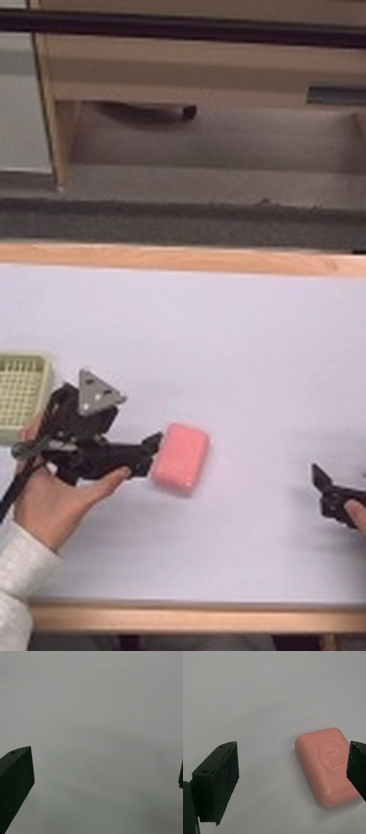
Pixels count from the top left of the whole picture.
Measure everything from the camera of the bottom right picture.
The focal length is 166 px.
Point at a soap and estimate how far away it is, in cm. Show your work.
Position in the image: (327, 765)
Edges: (317, 731), (339, 804)
Span in the image = √((339 − 317)² + (804 − 731)²) = 76 px
Actual span ≈ 7.4 cm
Distance from the camera = focal length × actual span ÷ span in the image = 166 × 7.4 ÷ 76 = 16.2 cm
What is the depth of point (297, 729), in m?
0.212
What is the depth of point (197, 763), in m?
0.180
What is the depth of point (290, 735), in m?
0.206
